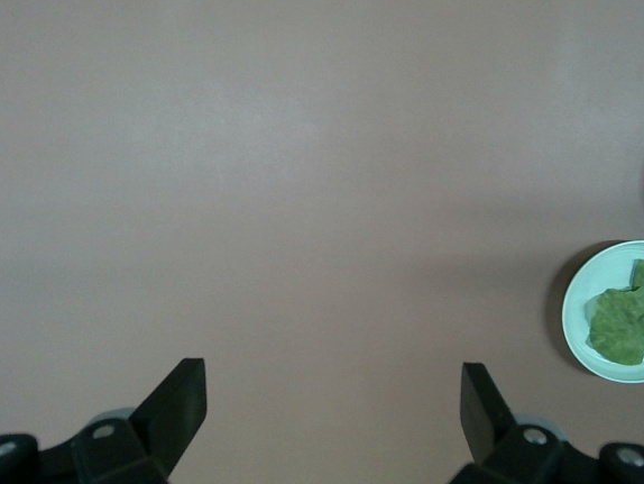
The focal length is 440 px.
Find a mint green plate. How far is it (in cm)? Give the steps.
Position in the image: (608, 270)
Endpoints: (637, 240), (637, 382)
Size in the image = 382 - 240 = 142 px
Physical size ~ 19.5 cm
Depth = focal length * physical size / size in the image = 440 * 19.5 / 142 = 60.4 cm
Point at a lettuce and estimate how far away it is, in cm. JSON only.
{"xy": [628, 323], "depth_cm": 58.6}
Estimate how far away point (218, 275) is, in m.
0.61
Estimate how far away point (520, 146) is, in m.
0.58
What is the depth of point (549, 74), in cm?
56.7
